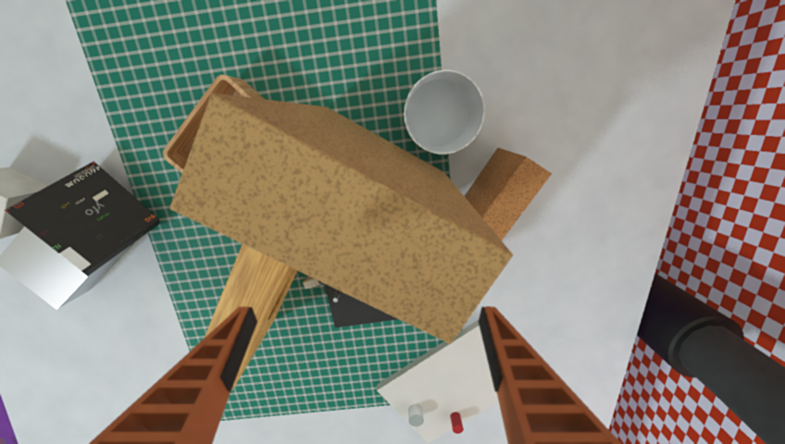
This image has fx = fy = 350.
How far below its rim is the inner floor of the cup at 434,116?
4.7 centimeters
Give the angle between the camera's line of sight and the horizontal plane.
73°
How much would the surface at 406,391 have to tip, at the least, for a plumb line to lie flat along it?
90°
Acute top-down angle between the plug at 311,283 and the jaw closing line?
19°
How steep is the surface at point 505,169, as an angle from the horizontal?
90°
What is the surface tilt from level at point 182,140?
89°
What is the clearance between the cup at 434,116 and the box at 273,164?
1.3 centimeters
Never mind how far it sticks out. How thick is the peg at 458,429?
1.5 centimeters
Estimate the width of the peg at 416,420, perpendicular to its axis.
2.0 centimeters
